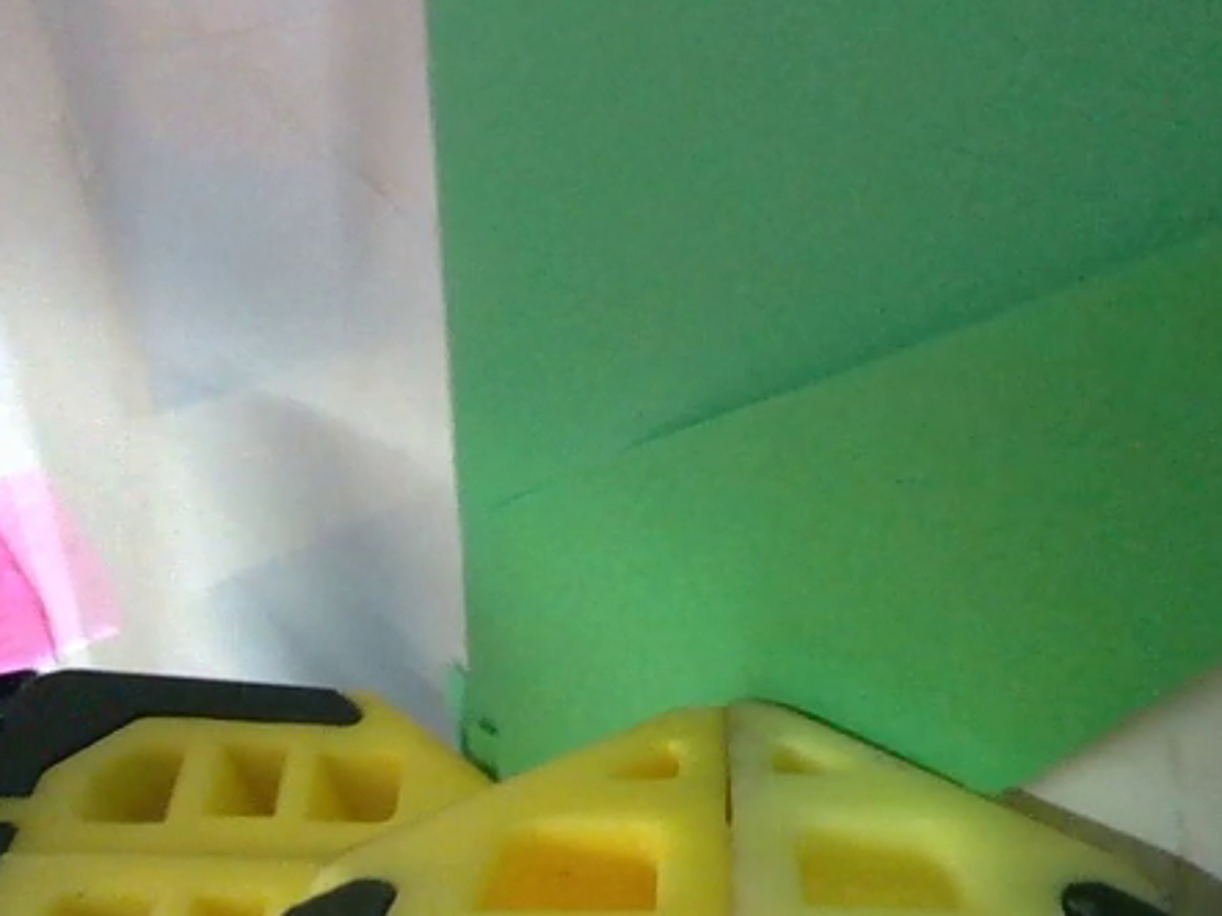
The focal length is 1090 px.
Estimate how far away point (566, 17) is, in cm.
8.4
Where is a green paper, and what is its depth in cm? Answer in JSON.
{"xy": [969, 547], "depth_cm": 7.1}
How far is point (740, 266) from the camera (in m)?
0.078
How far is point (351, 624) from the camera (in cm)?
16.7
